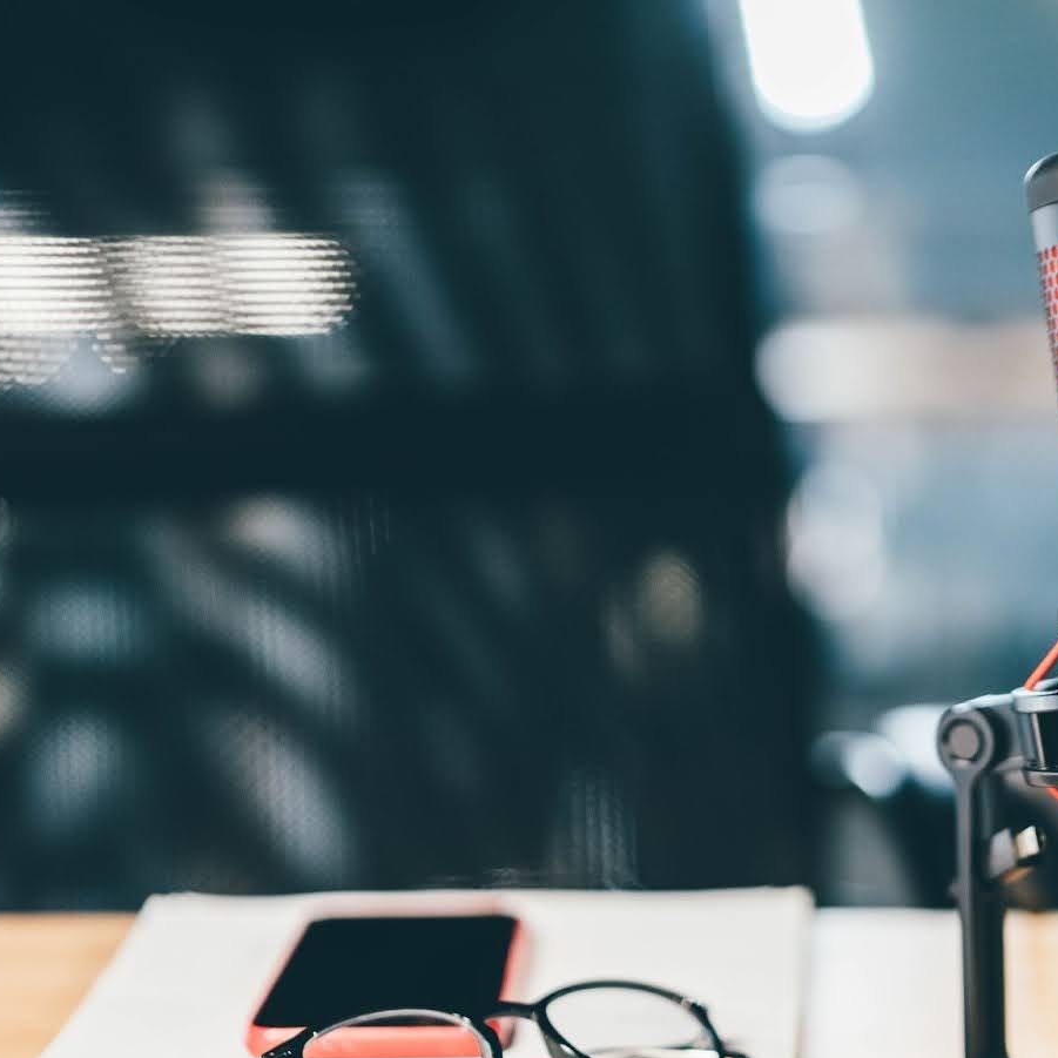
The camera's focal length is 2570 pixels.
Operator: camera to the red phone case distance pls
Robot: 661 millimeters
